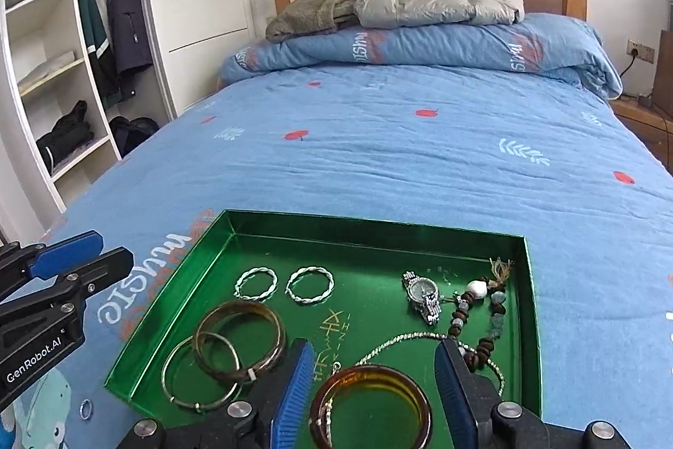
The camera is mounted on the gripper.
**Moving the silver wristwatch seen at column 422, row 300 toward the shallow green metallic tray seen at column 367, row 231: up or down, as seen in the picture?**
Up

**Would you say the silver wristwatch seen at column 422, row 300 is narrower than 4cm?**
Yes

